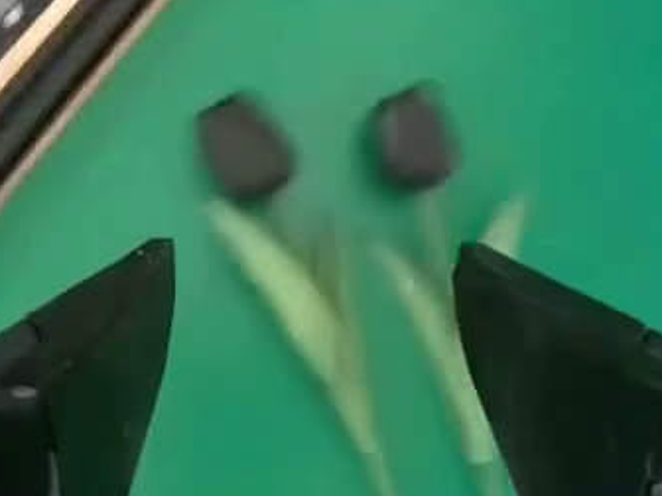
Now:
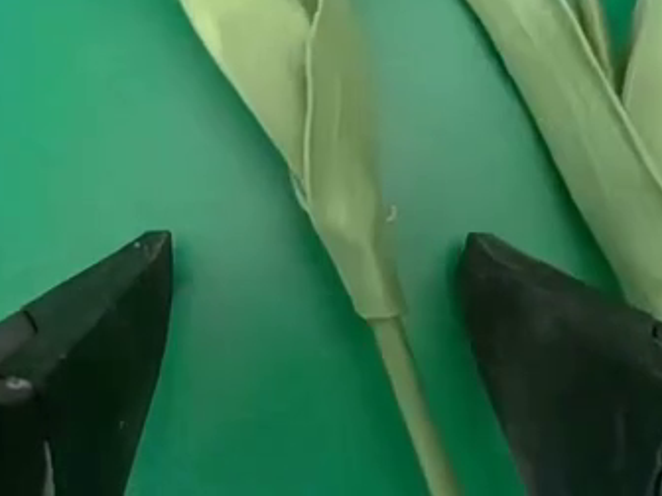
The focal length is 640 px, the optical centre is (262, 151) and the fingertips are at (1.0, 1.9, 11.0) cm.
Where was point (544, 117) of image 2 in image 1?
[434, 370]
